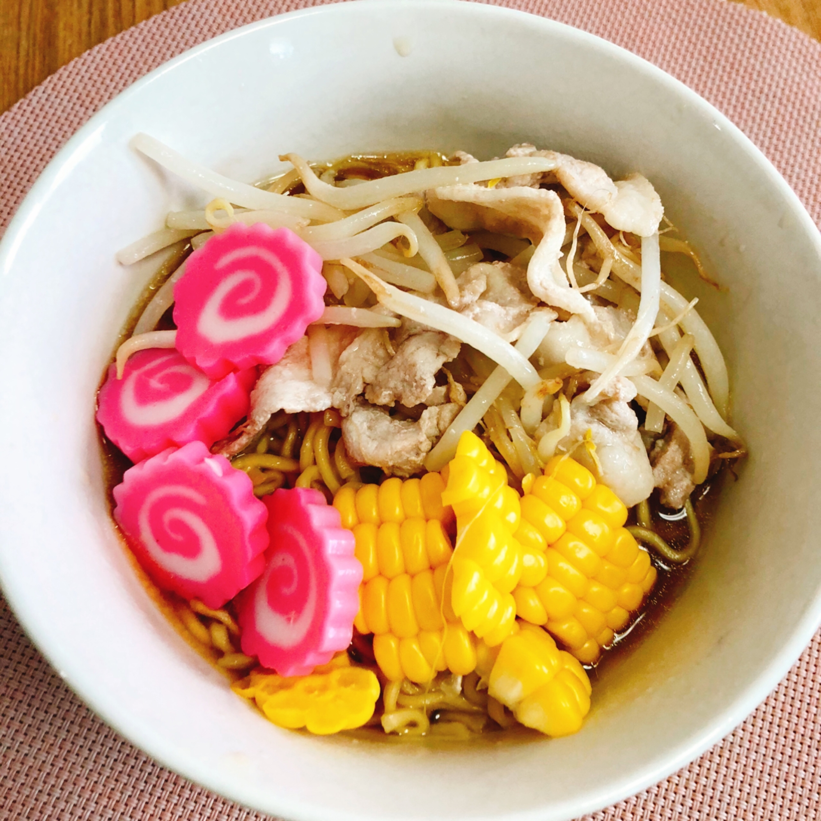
The estimated length of the pink narutomaki slice near <301, 586> is four centimetres.
The bean sprout near <412, 180> appears at a camera distance of twenty-five centimetres.
The estimate for the length of the corn on the cob piece near <405, 578> is five centimetres.
At full length, the bean sprout near <412, 180> measures close to six centimetres.
